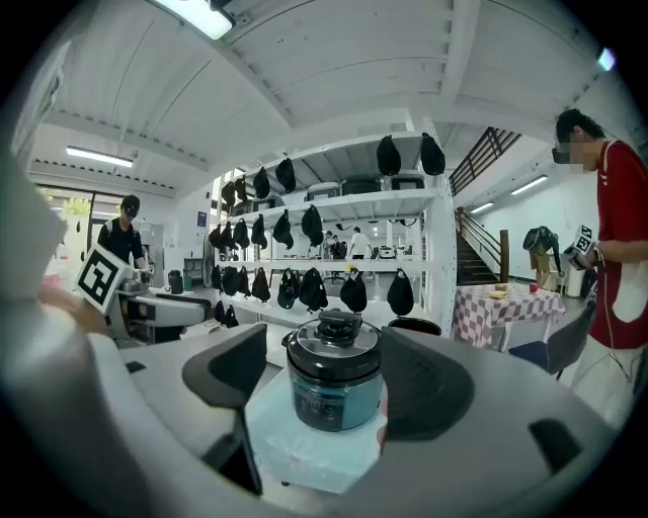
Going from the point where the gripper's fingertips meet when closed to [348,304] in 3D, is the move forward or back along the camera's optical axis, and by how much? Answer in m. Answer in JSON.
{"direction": "forward", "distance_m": 0.750}

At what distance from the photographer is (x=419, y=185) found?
92.6 cm

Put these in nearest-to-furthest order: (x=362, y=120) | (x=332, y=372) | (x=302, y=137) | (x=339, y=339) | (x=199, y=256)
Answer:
(x=332, y=372) → (x=339, y=339) → (x=362, y=120) → (x=302, y=137) → (x=199, y=256)

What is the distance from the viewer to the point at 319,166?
1247 millimetres

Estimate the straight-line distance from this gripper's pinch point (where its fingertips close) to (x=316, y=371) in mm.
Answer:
234

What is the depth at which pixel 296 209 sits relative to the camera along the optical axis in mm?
1049

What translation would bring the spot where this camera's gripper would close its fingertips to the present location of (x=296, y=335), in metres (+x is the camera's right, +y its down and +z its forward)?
(-0.060, 0.156, 0.254)

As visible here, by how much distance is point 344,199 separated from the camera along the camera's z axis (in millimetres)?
928

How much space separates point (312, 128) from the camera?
1.608 meters

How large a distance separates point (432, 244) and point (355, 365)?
126.6 cm

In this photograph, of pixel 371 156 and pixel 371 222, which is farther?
pixel 371 222

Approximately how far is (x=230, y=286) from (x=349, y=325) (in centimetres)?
125.1

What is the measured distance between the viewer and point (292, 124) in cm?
165.5

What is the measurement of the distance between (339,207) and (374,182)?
12.76 inches

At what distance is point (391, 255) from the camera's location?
5510mm

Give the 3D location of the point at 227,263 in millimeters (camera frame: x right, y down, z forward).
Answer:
(-904, 91, 1321)

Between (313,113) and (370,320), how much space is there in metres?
2.385

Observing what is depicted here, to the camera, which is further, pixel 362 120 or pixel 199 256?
pixel 199 256

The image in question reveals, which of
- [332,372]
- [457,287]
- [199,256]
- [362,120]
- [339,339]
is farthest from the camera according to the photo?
[199,256]

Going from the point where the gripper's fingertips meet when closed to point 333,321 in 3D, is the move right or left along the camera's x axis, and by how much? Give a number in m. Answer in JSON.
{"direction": "right", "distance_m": 0.034}

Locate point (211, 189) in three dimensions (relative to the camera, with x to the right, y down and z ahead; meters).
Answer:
(-3.635, -2.110, 4.143)

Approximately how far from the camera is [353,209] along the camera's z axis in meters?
1.167

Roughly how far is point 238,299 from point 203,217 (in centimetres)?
421.5

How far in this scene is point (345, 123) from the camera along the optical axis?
147.6cm

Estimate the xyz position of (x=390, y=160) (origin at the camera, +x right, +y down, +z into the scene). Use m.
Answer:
(0.409, -0.563, 0.789)

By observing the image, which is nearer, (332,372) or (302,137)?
(332,372)

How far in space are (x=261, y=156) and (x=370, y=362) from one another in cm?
270.6
